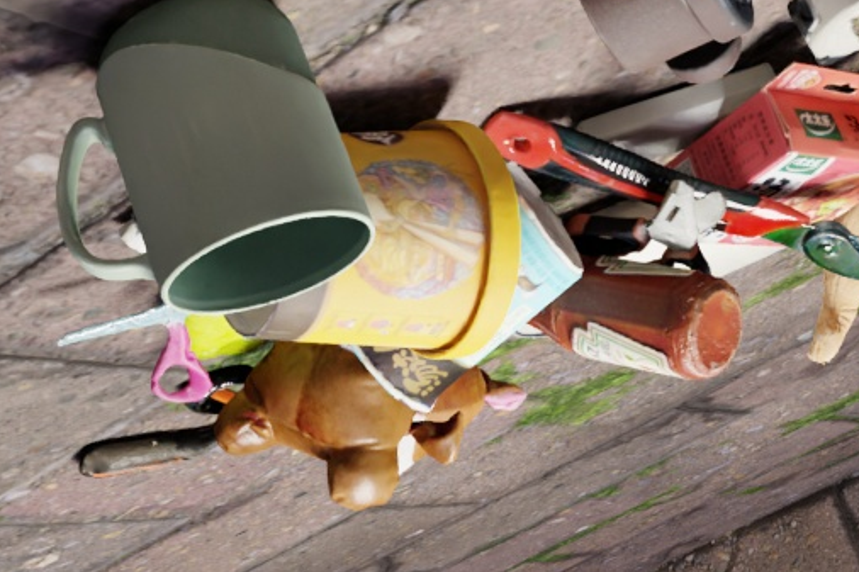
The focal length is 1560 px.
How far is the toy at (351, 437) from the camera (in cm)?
97.3
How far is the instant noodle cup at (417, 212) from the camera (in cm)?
74.3
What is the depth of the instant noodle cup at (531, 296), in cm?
86.5
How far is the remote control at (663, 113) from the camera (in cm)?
88.0
